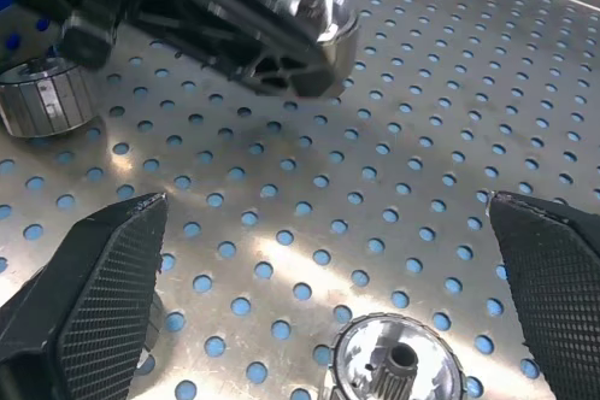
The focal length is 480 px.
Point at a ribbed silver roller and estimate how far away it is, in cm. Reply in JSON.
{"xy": [45, 96], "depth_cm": 18.1}
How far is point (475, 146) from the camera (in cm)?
23.2
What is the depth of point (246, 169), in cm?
20.7
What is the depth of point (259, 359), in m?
0.157
